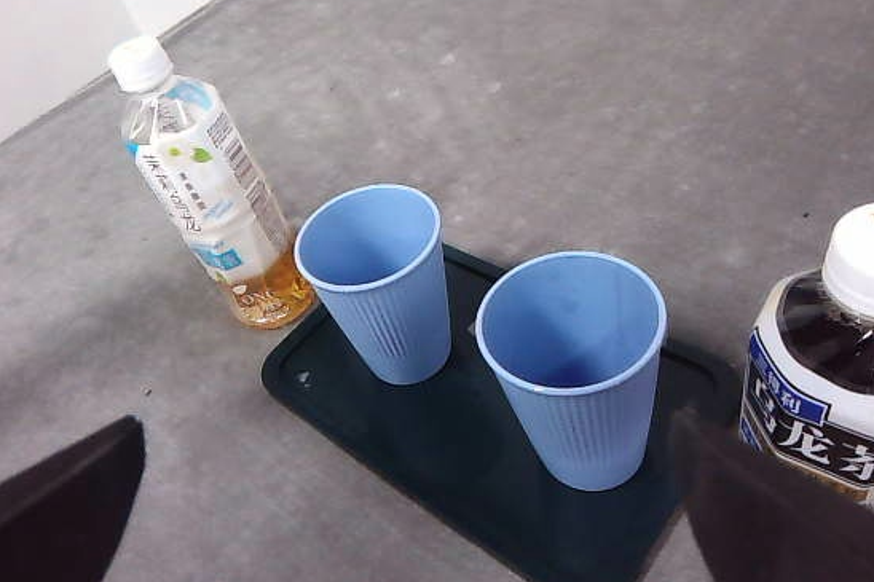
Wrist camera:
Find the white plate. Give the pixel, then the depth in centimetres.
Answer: White plate not visible
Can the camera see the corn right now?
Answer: No
